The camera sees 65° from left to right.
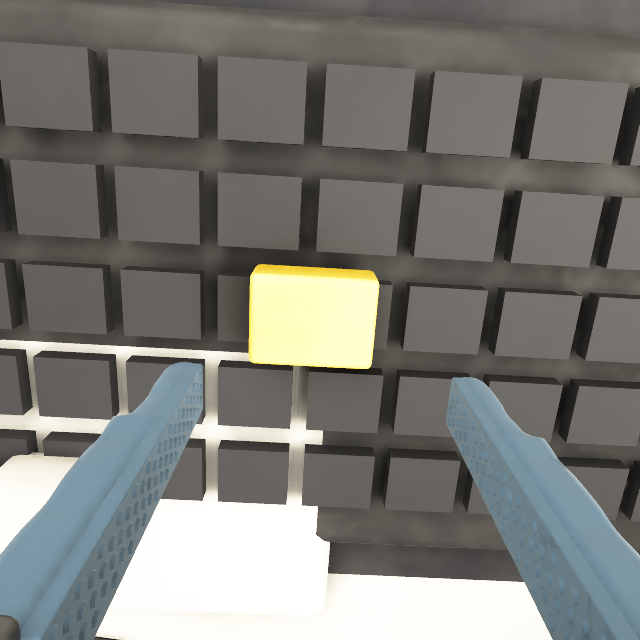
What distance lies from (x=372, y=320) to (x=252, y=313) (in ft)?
0.185

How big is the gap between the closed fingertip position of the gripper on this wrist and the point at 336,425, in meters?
0.118

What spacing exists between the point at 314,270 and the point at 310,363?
0.147 feet

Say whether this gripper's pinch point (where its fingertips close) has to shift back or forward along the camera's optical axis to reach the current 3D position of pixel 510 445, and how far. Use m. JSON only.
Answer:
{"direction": "back", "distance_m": 0.043}

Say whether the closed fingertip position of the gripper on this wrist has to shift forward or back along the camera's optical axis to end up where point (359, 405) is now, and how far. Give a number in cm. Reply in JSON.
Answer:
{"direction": "forward", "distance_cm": 10.9}

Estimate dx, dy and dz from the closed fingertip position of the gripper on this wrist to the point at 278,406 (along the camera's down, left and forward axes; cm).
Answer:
(2.3, 2.5, 10.9)

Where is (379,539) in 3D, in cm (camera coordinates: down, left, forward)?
(13.8, -3.7, 31.5)

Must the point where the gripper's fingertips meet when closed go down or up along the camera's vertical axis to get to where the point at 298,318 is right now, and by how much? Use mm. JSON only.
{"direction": "up", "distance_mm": 25}

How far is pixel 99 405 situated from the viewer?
0.902ft

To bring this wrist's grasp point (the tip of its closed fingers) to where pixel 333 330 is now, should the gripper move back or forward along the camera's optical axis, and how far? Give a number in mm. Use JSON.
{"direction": "forward", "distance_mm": 70}

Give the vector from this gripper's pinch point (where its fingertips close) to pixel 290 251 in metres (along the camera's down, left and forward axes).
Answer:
(-0.060, 0.017, 0.094)

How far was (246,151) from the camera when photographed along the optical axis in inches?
9.69

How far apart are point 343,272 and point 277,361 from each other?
0.053 m

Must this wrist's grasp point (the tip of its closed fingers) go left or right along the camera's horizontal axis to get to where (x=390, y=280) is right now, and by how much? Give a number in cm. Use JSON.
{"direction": "right", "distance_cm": 3.5}

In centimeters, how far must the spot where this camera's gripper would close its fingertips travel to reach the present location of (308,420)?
11.7

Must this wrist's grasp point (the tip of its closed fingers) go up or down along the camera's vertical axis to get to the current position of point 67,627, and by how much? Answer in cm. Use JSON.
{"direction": "down", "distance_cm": 2.1}

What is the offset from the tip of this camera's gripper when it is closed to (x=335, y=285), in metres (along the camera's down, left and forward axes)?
(-0.040, -0.005, 0.064)

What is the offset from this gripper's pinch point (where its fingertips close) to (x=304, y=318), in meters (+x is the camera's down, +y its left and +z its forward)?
(-0.025, 0.009, 0.068)

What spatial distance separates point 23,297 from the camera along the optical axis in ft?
0.877

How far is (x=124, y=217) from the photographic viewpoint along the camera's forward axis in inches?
9.66
